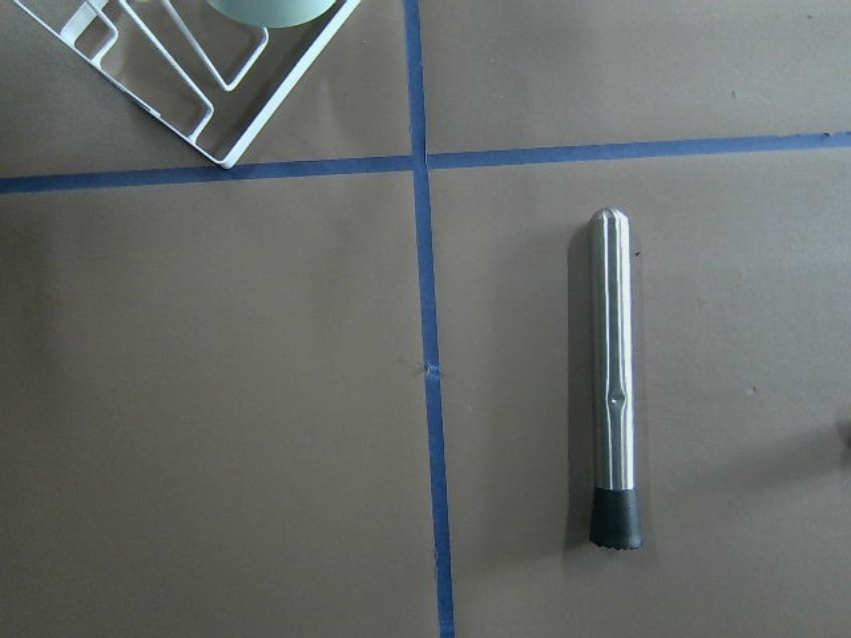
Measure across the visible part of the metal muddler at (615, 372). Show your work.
True size ≈ 20.7 cm
Endpoints: (615, 209), (615, 548)
Size in the image = 548 - 209 = 339 px
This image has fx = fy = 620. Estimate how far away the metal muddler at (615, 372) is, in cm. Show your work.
Depth = focal length × true size / size in the image = 620 × 20.7 / 339 = 37.9 cm
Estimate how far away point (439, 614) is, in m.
0.396
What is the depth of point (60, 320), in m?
0.392
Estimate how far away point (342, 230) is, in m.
0.396
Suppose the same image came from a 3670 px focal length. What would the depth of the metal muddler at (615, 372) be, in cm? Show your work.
Depth = focal length × true size / size in the image = 3670 × 20.7 / 339 = 224.1 cm
